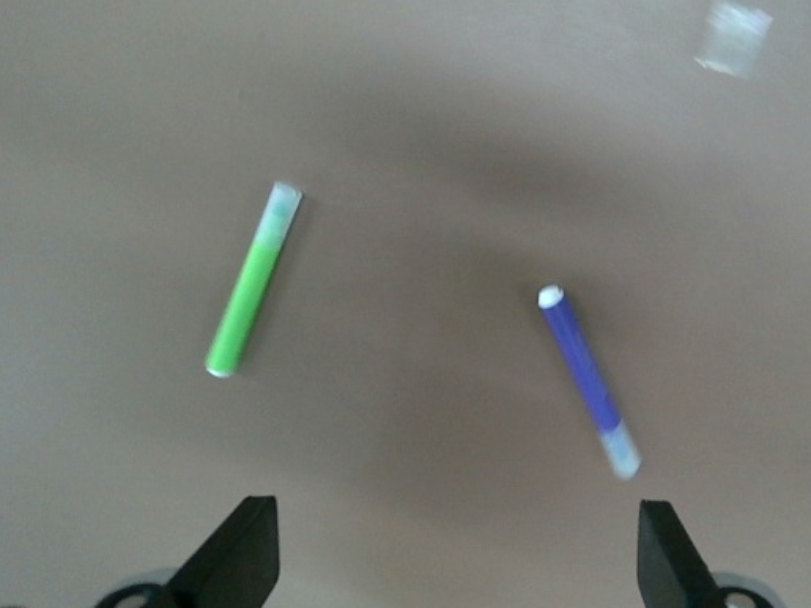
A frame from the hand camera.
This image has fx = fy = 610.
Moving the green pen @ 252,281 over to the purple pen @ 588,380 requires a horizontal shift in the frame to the right.
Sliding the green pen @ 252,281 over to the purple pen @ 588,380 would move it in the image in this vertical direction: down.
